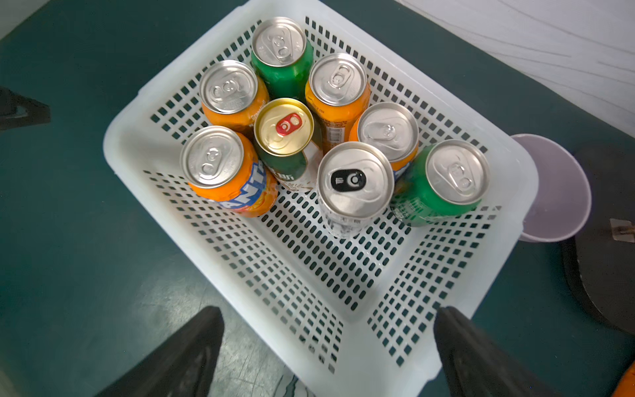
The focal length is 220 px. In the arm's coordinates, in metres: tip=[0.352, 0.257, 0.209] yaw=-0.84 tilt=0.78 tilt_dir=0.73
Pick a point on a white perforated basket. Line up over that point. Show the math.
White perforated basket: pixel (340, 302)
Spot straight below the gripper: (323, 288)
Gap right in the image ≈ 0.022 m
Gap up in the image ≈ -0.014 m
Image right, in the arm's axes = (cos(yaw), sin(yaw)) = (cos(-0.84), sin(-0.84)) = (0.667, -0.745)
Image up, in the arm's axes = (-sin(yaw), cos(yaw)) = (0.745, 0.667)
Move = gap right · image right + gap up · image up = 0.022 · (0.667, -0.745) + (-0.014) · (0.745, 0.667) = (0.004, -0.026) m
New position = tip + move = (0.352, 0.257) + (0.004, -0.026) = (0.356, 0.231) m
Distance to move = √(0.004² + (-0.026)²) = 0.026 m
Lined up to begin with (within 0.02 m)? 0.026 ≥ 0.02, so no
